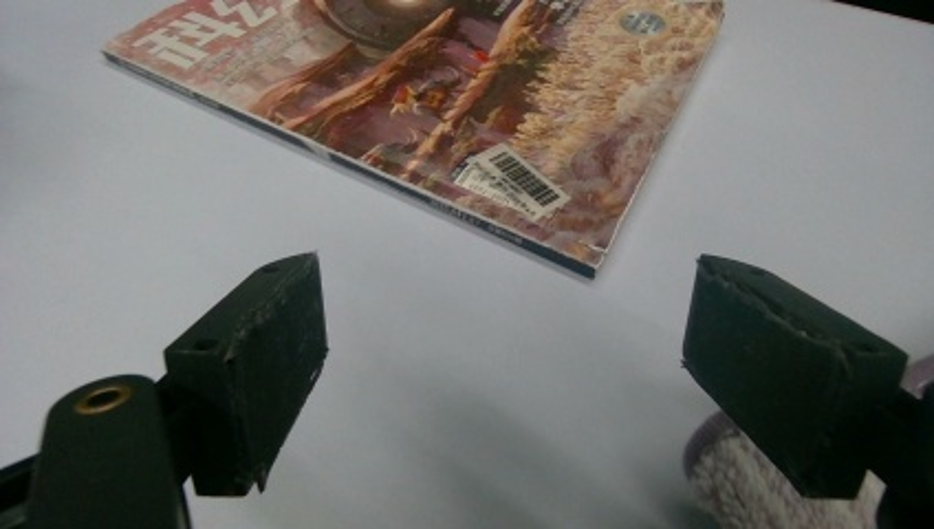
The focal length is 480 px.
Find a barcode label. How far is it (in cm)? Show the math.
Location: (496, 175)
Opposite edges: (468, 159), (563, 202)
Span in pixels = √((563 - 468)² + (202 - 159)²) = 104 px
Real span ≈ 4.1 cm
Distance from the camera = focal length × real span / span in pixels = 480 × 4.1 / 104 = 18.9 cm
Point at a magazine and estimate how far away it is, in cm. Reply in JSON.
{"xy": [496, 104], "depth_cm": 21.0}
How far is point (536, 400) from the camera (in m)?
0.139
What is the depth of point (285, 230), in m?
0.175
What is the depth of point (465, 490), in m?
0.124
